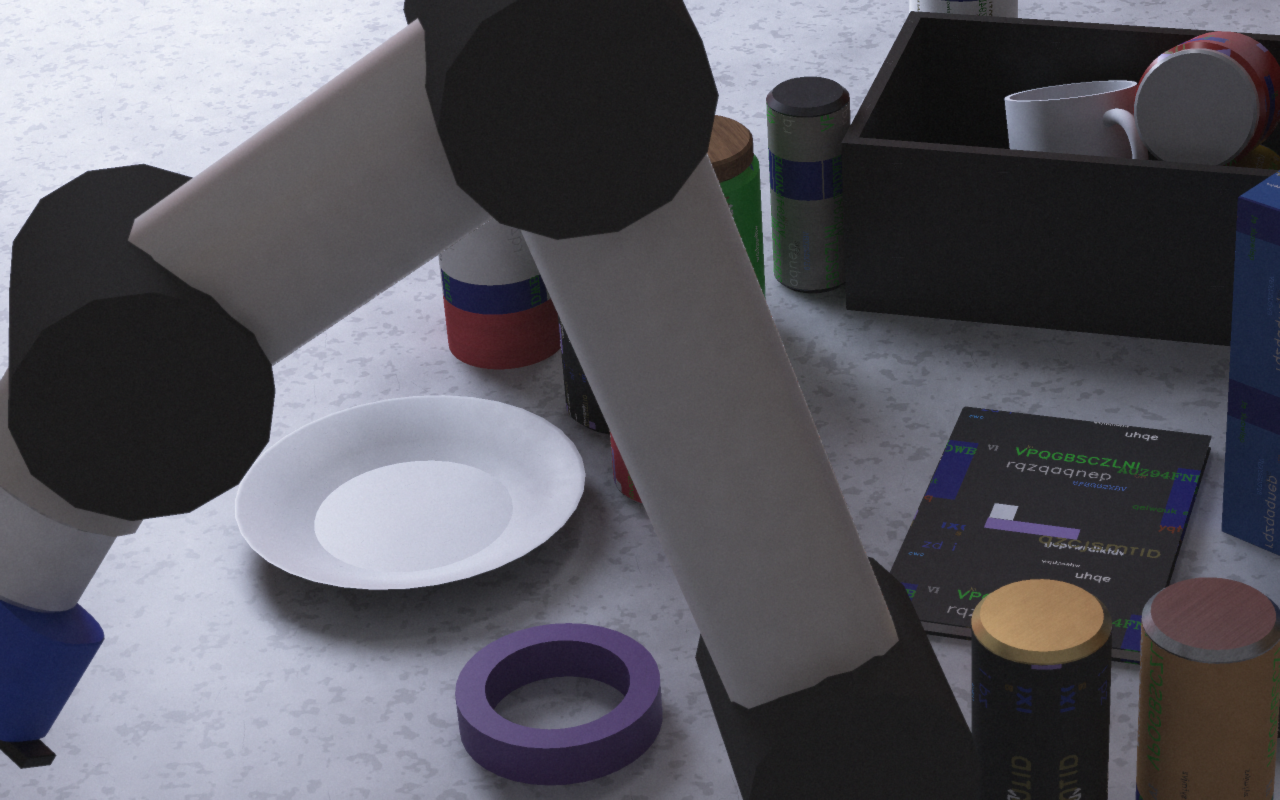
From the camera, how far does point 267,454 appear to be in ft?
5.675

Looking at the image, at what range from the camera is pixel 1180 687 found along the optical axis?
1.360 m

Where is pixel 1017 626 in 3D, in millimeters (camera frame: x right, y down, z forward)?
(177, 106, 1372)

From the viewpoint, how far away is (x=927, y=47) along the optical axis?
77.82 inches

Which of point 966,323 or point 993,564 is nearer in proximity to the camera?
point 993,564

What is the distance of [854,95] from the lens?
7.035 ft

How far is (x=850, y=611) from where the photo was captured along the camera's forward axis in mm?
1224

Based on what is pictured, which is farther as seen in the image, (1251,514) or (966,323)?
(966,323)

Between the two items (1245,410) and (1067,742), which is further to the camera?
(1245,410)

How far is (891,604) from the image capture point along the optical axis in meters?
1.288

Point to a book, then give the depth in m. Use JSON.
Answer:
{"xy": [1051, 516], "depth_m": 1.647}

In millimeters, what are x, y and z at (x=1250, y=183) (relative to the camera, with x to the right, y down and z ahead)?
(366, -130, 1748)

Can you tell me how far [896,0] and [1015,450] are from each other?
670 millimetres

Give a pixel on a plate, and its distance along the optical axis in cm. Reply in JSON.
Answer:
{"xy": [410, 492], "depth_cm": 172.0}

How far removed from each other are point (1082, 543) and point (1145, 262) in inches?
9.76

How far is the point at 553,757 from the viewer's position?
1.477 m

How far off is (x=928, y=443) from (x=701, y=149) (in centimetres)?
69.1

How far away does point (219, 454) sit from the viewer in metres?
1.149

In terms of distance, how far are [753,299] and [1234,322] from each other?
1.628ft
